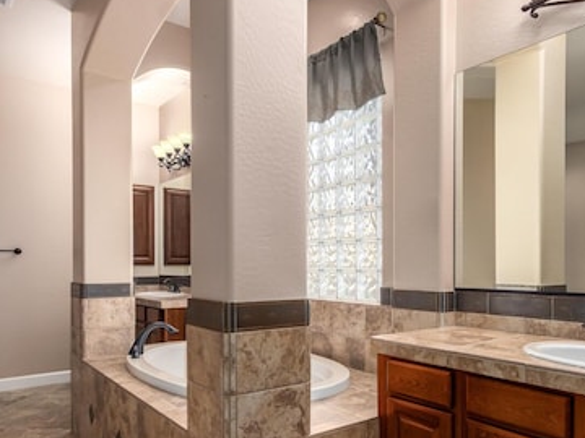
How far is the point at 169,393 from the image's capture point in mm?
2068

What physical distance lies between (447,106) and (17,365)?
4137 millimetres

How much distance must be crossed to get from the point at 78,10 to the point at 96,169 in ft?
3.22

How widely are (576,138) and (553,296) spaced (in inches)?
24.1

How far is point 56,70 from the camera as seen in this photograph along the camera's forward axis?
4.32 m

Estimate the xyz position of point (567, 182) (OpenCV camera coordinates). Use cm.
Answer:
(108, -14, 181)

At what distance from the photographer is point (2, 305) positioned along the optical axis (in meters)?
4.28

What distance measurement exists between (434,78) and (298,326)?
1.36 meters

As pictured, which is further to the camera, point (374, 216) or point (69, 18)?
point (69, 18)

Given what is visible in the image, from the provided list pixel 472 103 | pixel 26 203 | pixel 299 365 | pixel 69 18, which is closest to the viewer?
pixel 299 365

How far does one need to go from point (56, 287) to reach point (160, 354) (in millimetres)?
2093

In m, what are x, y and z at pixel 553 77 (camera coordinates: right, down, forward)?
(1.05, -0.56, 1.90)

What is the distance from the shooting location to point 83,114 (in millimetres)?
3083

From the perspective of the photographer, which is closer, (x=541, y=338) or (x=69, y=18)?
(x=541, y=338)

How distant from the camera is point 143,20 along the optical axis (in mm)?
2806

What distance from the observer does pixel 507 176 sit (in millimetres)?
2050

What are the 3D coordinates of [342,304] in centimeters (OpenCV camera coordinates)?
(29, 49, 268)

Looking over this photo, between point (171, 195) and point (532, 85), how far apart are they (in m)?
3.79

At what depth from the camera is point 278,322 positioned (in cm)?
149

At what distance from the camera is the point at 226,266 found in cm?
143

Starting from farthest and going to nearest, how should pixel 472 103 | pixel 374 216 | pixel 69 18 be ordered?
1. pixel 69 18
2. pixel 374 216
3. pixel 472 103

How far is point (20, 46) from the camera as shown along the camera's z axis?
12.7 ft

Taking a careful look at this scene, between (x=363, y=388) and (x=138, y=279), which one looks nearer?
(x=363, y=388)
